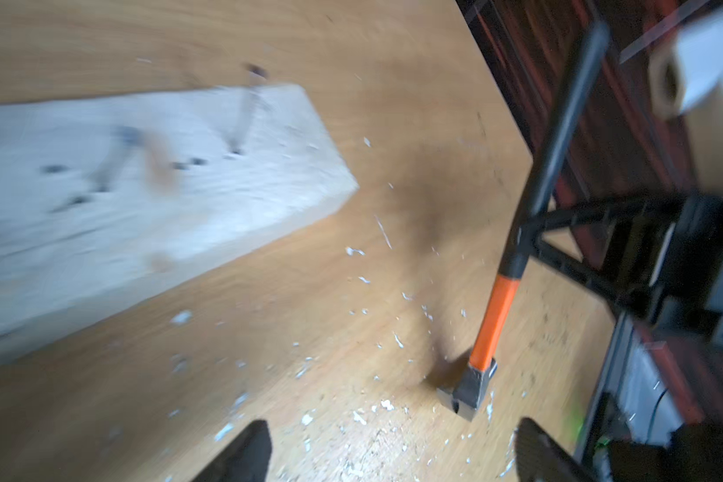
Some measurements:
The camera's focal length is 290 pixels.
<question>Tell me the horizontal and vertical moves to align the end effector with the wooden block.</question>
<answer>left 4.6 in / up 2.2 in</answer>
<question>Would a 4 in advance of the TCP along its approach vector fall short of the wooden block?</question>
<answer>nope</answer>
